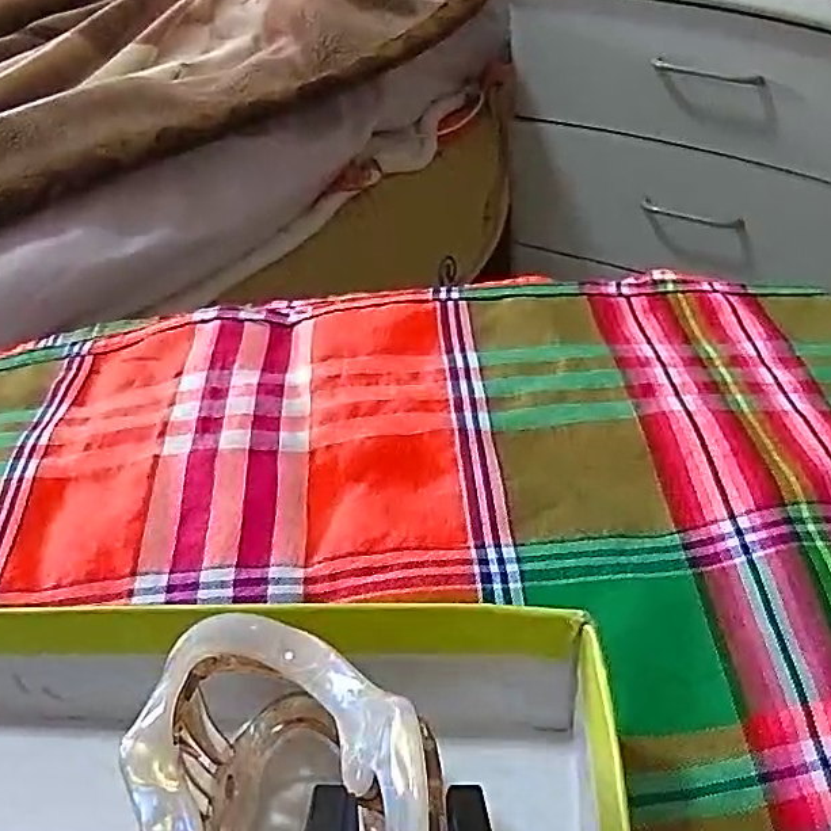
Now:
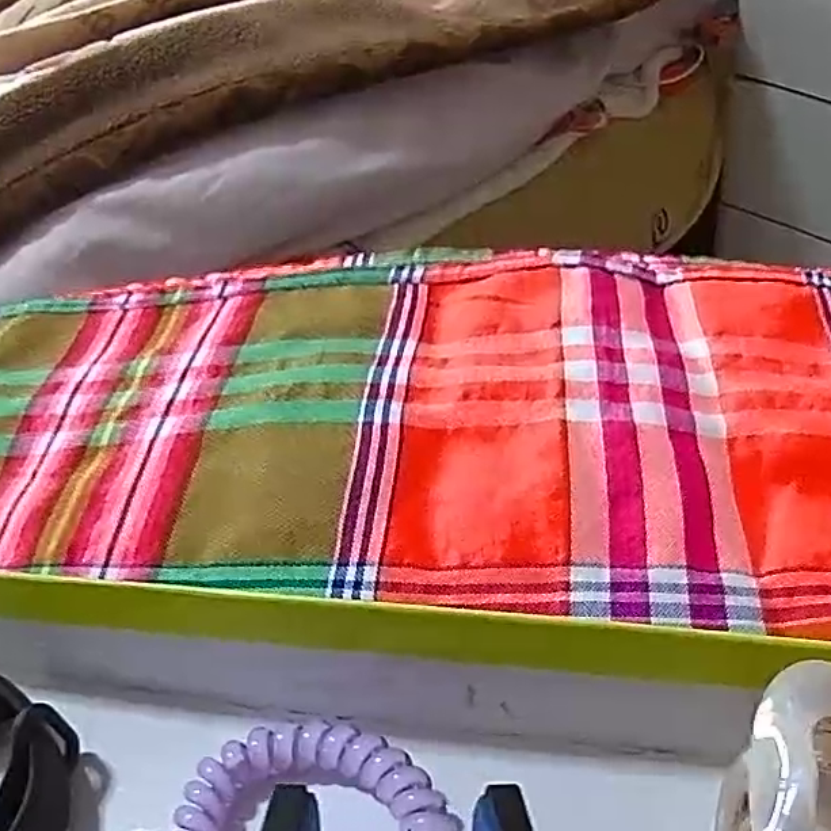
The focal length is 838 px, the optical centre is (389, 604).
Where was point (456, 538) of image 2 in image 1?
[56, 563]
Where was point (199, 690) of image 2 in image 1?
out of view
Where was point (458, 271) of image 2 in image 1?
[119, 340]
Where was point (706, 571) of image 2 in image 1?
[255, 567]
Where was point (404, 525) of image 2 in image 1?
[21, 557]
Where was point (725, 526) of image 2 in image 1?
[285, 526]
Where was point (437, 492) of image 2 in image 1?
[52, 528]
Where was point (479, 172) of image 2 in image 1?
[243, 242]
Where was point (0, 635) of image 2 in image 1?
out of view
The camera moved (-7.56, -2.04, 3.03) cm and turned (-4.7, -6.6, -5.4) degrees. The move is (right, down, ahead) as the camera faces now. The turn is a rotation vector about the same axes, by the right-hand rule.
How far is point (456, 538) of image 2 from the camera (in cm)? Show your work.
In image 1: (56, 563)
Lens distortion: too large to triangulate
Estimated depth ~ 18.3 cm
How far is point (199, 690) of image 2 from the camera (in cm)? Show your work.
In image 1: out of view, so can't triangulate
Estimated depth ~ 15.9 cm
